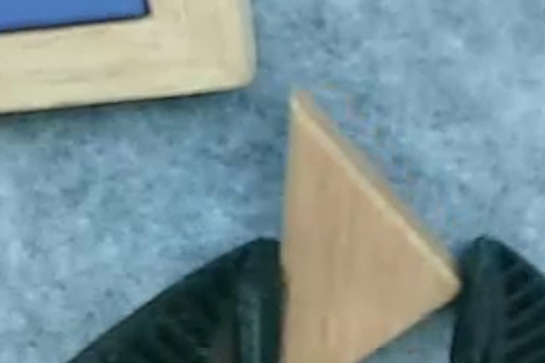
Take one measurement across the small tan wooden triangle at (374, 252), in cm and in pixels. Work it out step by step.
True size ≈ 2.4 cm
Edge pixels: (281, 249), (450, 256)
Apparent size = √((450 - 281)² + (256 - 249)²) = 169 px
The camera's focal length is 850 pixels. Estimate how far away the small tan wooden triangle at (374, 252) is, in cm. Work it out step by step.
Depth = focal length × true size / apparent size = 850 × 2.4 / 169 = 12.1 cm
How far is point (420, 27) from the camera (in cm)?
11.8
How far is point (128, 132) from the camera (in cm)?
12.4
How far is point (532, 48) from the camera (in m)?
0.118
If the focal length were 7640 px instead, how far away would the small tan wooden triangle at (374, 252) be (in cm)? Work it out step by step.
Depth = focal length × true size / apparent size = 7640 × 2.4 / 169 = 108.5 cm
